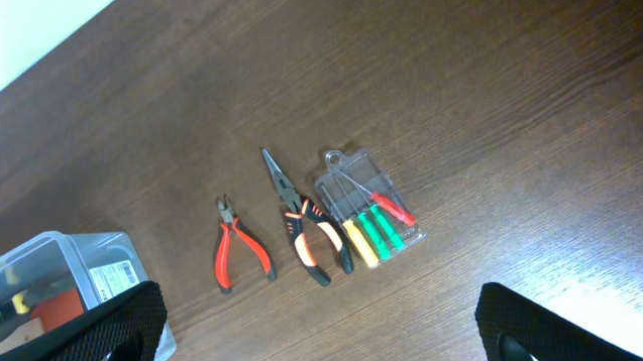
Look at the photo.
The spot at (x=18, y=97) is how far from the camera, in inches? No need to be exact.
About 18 inches.
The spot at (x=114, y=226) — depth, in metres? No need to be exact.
About 0.41 metres.
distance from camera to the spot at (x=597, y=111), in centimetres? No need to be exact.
About 33 centimetres.
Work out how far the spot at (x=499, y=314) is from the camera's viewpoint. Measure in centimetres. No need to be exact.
About 8 centimetres.
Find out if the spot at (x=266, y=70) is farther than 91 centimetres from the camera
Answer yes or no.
No.
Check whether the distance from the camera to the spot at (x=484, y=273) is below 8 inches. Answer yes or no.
No.
